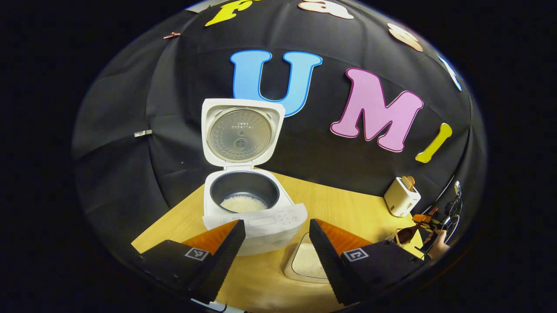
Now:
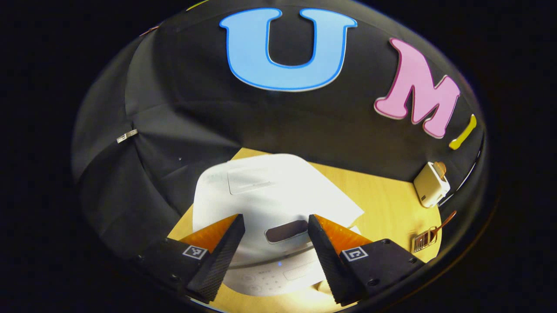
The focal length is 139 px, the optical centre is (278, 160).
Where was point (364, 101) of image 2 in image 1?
[324, 125]
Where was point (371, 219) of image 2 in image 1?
[336, 222]
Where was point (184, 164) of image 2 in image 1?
[185, 168]
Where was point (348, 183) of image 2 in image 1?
[318, 194]
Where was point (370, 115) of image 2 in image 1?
[328, 136]
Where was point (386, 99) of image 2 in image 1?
[339, 122]
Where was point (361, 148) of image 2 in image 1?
[326, 163]
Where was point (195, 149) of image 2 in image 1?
[195, 156]
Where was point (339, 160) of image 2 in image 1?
[310, 174]
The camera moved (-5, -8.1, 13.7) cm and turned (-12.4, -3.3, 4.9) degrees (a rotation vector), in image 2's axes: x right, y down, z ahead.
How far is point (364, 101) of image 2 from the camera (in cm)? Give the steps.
Match in image 1: (324, 125)
Lens distortion: too large to triangulate
Estimated depth ~ 28.6 cm
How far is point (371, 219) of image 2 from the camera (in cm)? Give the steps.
Match in image 1: (336, 222)
Lens distortion: too large to triangulate
Estimated depth ~ 37.1 cm
